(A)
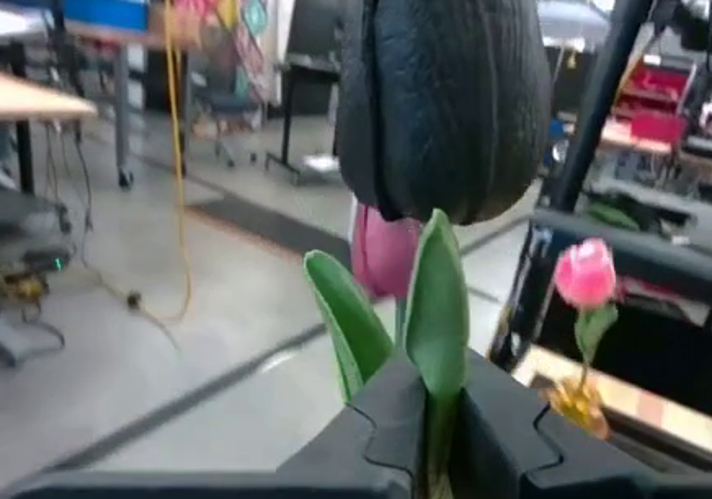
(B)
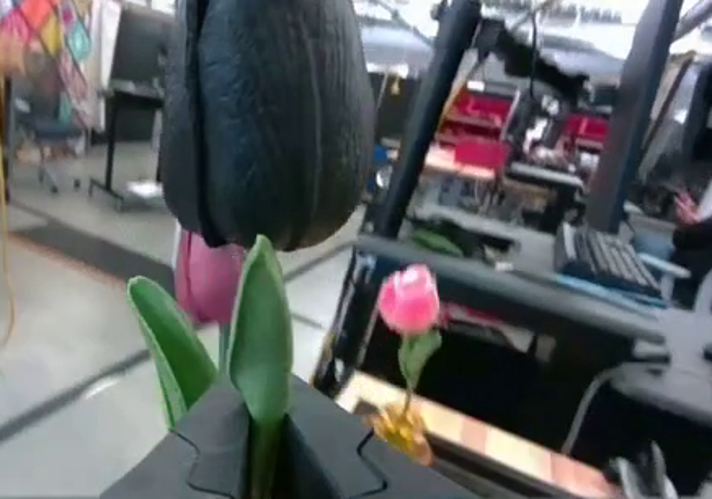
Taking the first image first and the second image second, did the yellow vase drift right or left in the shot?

Left.

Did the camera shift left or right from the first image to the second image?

Right.

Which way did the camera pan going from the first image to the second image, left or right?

Right.

